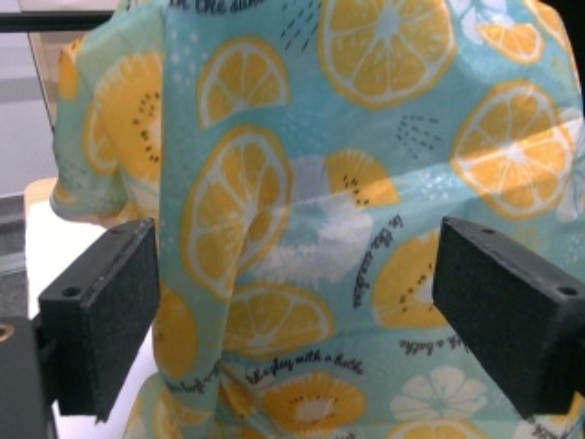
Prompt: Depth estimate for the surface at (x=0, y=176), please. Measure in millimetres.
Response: The distance between the lens and the surface at (x=0, y=176) is 1279 millimetres.

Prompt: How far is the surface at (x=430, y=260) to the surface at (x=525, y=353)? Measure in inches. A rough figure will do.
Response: A string stretched from the surface at (x=430, y=260) to the surface at (x=525, y=353) would measure 3 inches.

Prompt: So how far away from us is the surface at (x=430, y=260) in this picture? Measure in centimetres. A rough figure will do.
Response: Seen from the camera, the surface at (x=430, y=260) lies at a depth of 14 centimetres.

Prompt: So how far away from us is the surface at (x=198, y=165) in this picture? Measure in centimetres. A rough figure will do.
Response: In this image, the depth of the surface at (x=198, y=165) is roughly 10 centimetres.

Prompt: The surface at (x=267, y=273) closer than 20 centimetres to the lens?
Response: yes

